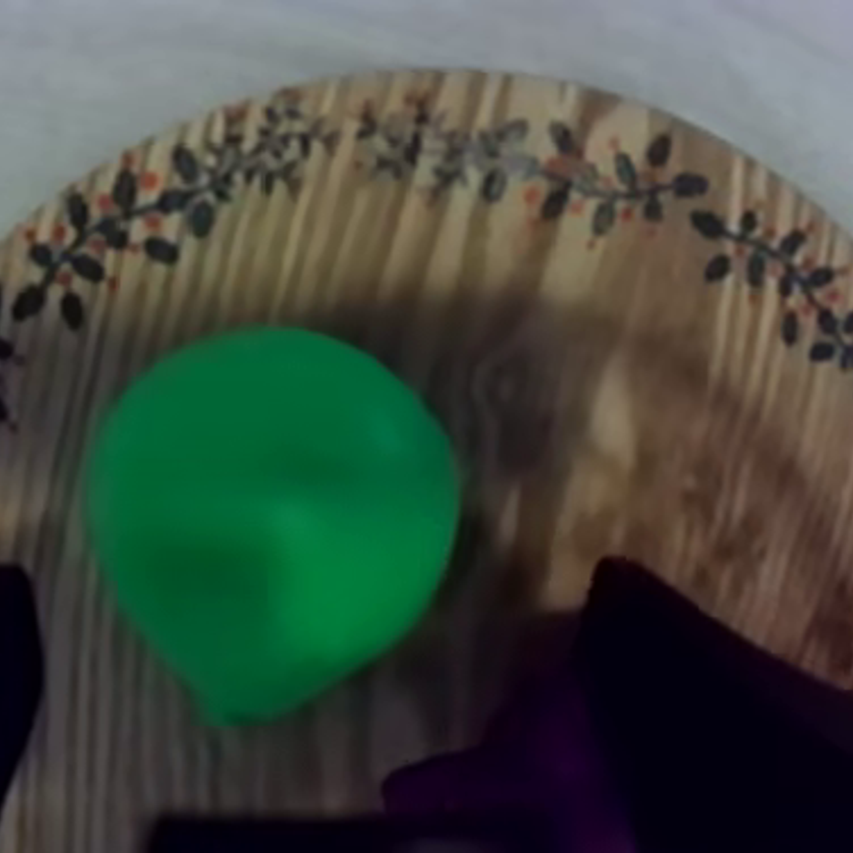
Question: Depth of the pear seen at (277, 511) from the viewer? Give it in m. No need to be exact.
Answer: roughly 0.14 m

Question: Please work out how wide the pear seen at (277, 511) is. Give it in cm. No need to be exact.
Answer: roughly 7 cm

